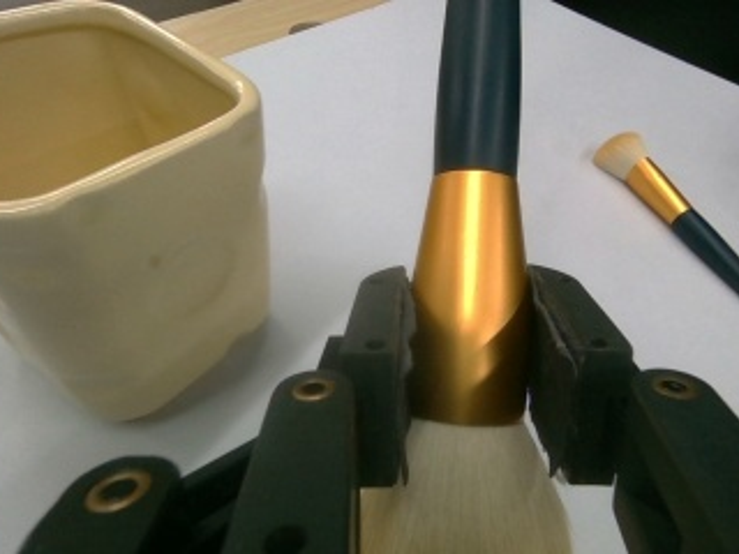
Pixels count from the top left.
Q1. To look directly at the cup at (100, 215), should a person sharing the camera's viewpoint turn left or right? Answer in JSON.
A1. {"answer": "left"}

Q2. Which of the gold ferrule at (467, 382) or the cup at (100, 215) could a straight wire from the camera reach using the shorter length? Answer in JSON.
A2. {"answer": "the gold ferrule"}

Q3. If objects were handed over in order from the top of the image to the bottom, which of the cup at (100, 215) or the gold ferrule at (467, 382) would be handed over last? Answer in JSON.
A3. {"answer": "the gold ferrule"}

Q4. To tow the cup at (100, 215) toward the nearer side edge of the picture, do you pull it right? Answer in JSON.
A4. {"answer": "no"}

